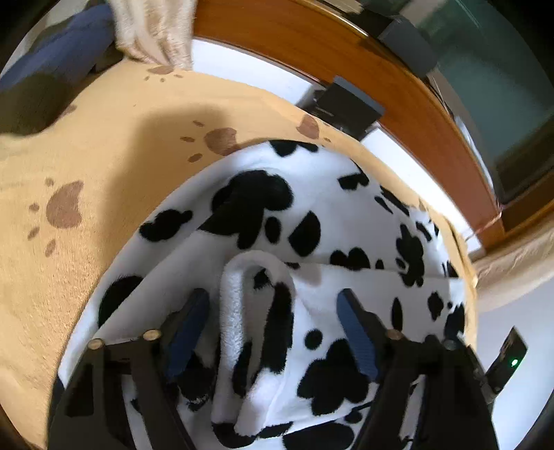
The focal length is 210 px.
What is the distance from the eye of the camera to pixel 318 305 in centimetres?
13.5

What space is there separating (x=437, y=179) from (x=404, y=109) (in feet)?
0.637

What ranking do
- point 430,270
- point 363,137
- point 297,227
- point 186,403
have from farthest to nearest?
point 363,137
point 430,270
point 297,227
point 186,403

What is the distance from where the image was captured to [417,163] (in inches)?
12.47

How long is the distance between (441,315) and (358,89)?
338 millimetres

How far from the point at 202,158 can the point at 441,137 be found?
0.372 meters

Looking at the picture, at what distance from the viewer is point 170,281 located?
97 mm

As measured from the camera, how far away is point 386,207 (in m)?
0.246

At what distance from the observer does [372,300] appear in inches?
6.36

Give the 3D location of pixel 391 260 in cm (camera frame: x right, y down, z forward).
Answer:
(13.0, 2.8, 20.9)

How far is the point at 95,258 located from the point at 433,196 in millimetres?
568

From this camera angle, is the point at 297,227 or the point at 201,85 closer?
the point at 297,227

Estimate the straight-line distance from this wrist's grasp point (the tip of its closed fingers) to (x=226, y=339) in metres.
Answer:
0.046

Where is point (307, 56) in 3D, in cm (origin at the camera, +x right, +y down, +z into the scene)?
(4.4, -22.8, 19.6)

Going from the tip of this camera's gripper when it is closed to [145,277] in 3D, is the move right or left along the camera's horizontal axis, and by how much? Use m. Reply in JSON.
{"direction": "left", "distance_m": 0.064}

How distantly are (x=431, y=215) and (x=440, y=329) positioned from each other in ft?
0.885

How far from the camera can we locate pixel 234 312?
0.098 metres

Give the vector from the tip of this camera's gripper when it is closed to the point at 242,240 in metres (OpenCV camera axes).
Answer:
(-0.019, -0.032, 0.001)

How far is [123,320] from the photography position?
77mm

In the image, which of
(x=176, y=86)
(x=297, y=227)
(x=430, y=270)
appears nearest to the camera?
(x=297, y=227)

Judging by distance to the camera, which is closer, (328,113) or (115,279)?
(115,279)

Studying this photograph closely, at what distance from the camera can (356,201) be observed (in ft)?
0.697

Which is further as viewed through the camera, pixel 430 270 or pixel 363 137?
pixel 363 137

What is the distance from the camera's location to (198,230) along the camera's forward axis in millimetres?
114

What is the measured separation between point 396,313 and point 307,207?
0.136 meters

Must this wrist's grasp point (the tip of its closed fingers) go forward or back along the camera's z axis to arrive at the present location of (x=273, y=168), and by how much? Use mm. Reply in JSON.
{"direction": "forward", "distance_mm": 37}

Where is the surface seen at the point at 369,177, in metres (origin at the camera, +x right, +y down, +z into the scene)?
(0.124, -0.075, 0.249)
